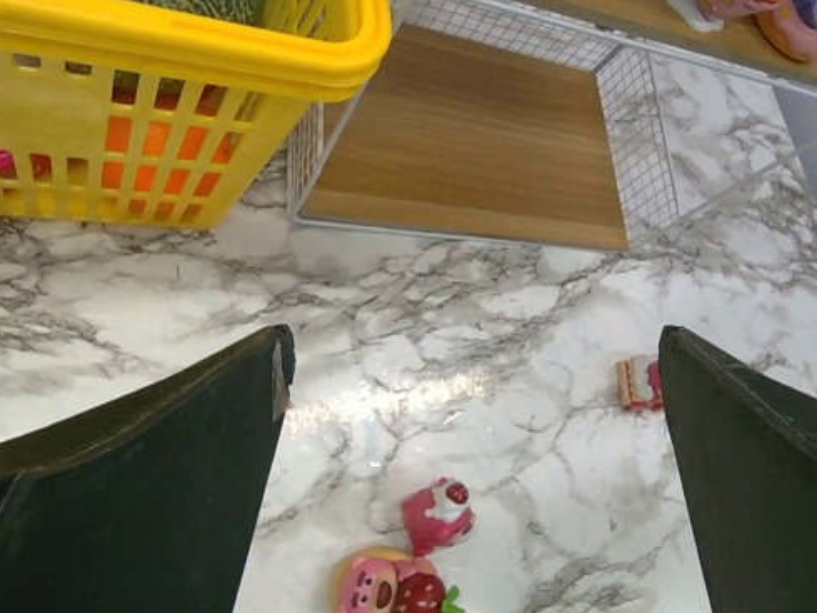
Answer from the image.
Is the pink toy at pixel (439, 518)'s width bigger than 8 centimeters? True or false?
False
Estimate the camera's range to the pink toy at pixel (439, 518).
Estimated at 15.0 inches.
